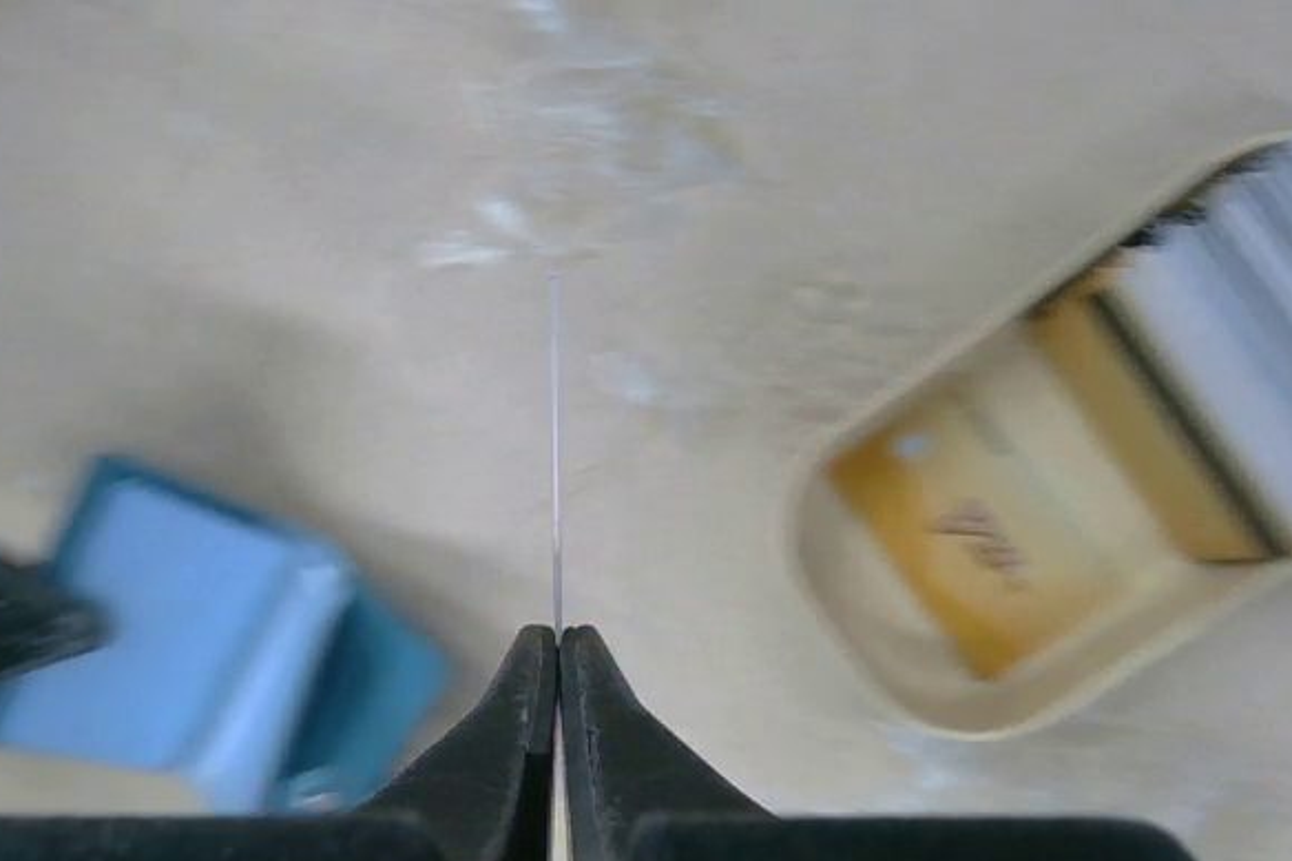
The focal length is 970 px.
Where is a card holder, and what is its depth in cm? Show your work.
Location: (1049, 507)
Endpoints: (1046, 281), (1260, 590)
Apparent span = √((1260 − 1046)² + (590 − 281)²) = 376 px
Actual span ≈ 11.6 cm
Distance from the camera = focal length × actual span / apparent span = 970 × 11.6 / 376 = 29.9 cm
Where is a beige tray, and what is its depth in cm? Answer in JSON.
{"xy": [970, 707], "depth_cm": 31.1}
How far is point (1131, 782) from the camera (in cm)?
30.2
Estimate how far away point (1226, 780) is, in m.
0.296
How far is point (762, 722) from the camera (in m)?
0.326
